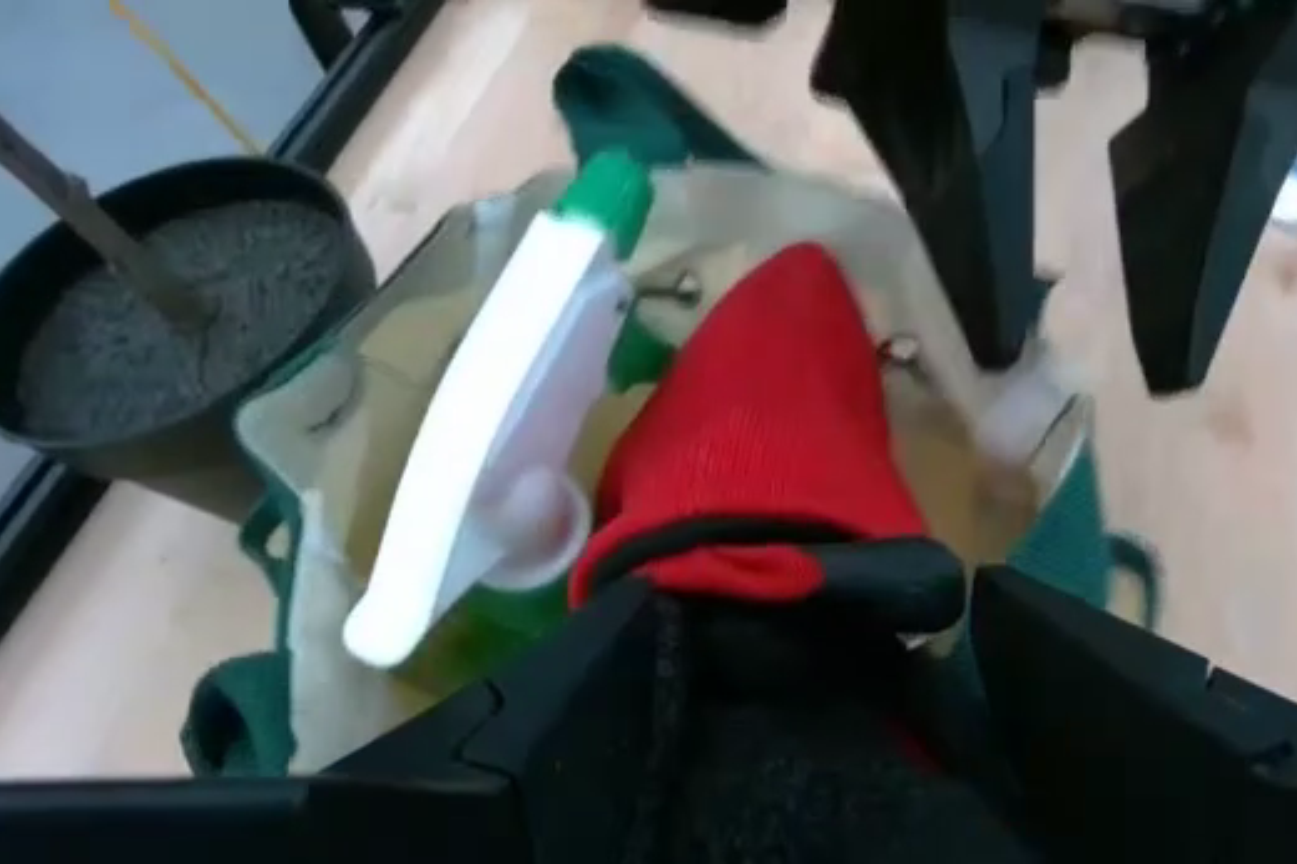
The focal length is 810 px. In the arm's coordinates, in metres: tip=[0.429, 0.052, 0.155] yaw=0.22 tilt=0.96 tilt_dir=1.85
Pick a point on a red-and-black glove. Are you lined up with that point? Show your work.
Red-and-black glove: pixel (765, 427)
Spot straight below the gripper: (808, 598)
Error right in the picture ≈ -0.005 m
Error up in the picture ≈ 0.027 m
Picture right, in the arm's axes = (cos(yaw), sin(yaw)) = (cos(0.22), sin(0.22)) = (0.976, 0.218)
Picture up, in the arm's axes = (-sin(yaw), cos(yaw)) = (-0.218, 0.976)
Move = error right · picture right + error up · picture up = -0.005 · (0.976, 0.218) + 0.027 · (-0.218, 0.976) = (-0.011, 0.025) m
Target = tip + move = (0.429, 0.052) + (-0.011, 0.025) = (0.418, 0.077) m
Length of the move = √((-0.011)² + 0.025²) = 0.027 m
Lined up (within 0.02 m)? 0.027 ≥ 0.02, so no
